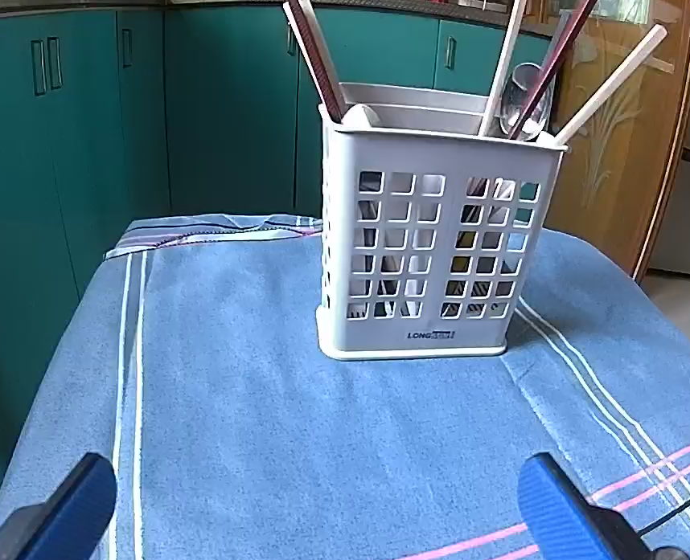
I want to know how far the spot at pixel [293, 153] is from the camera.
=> Roughly 155.7 cm.
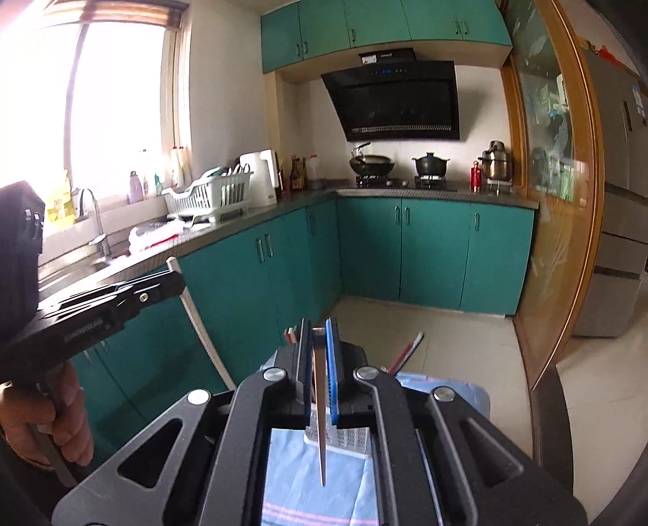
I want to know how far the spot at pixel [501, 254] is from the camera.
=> Roughly 119.5 cm.
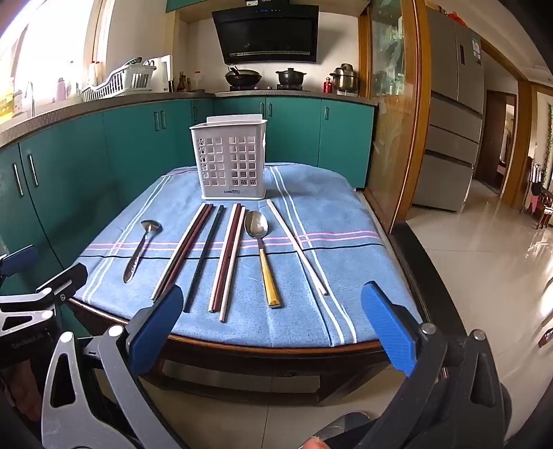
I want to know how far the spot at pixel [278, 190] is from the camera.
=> Roughly 47.6 cm.
